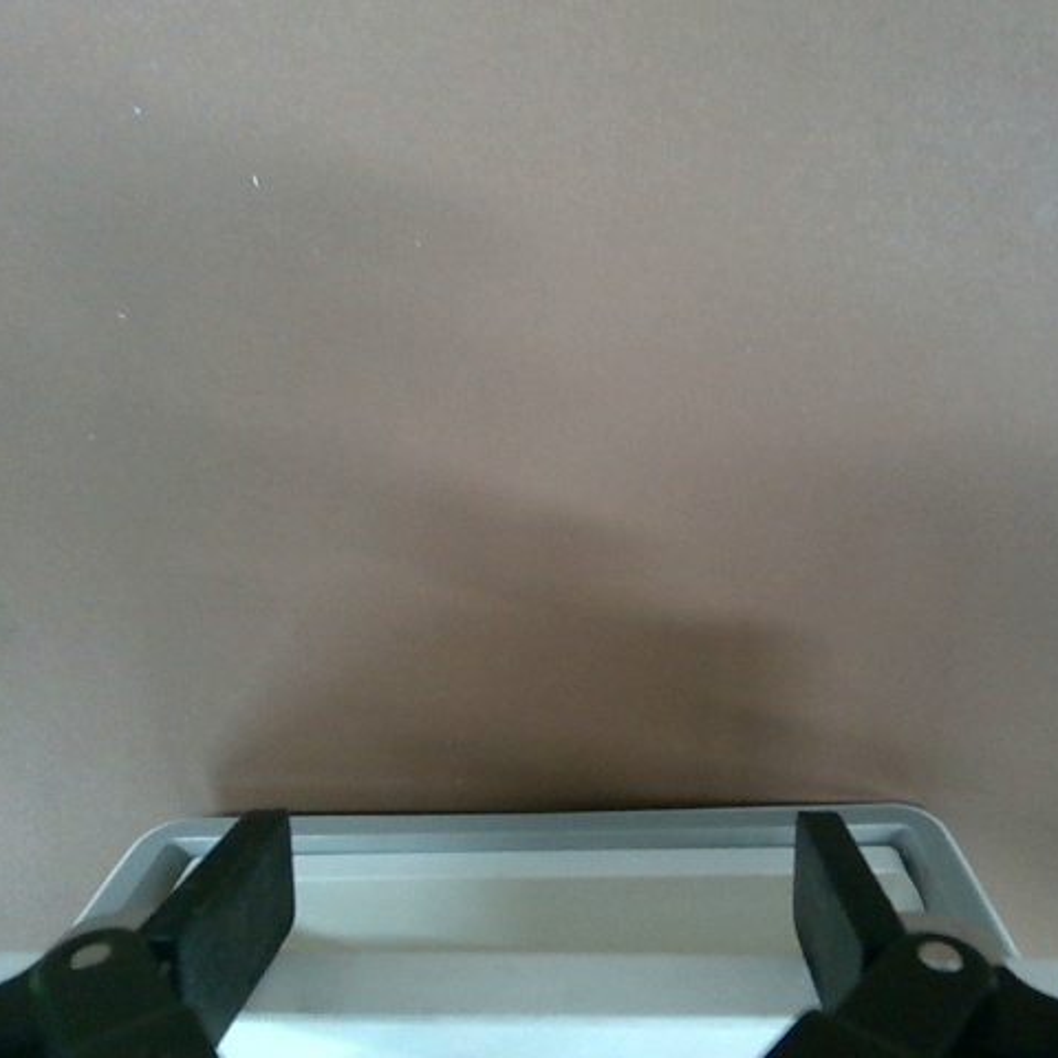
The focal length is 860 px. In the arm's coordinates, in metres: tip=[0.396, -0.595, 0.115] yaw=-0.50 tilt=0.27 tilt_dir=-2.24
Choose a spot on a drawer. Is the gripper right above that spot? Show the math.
Drawer: pixel (547, 834)
Going straight down, the gripper lands at: (581, 598)
Offset right in the image ≈ -0.014 m
Offset up in the image ≈ -0.084 m
Image right, in the arm's axes = (cos(yaw), sin(yaw)) = (cos(-0.50), sin(-0.50)) = (0.878, -0.479)
Image up, in the arm's axes = (-sin(yaw), cos(yaw)) = (0.479, 0.878)
Move = offset right * image right + offset up * image up = -0.014 * (0.878, -0.479) + (-0.084) * (0.479, 0.878) = (-0.053, -0.067) m
Goal = tip + move = (0.396, -0.595) + (-0.053, -0.067) = (0.343, -0.662) m
Distance to move = sqrt((-0.053)^2 + (-0.067)^2) = 0.085 m
Lined up (within 0.02 m)? 0.085 >= 0.02, so no
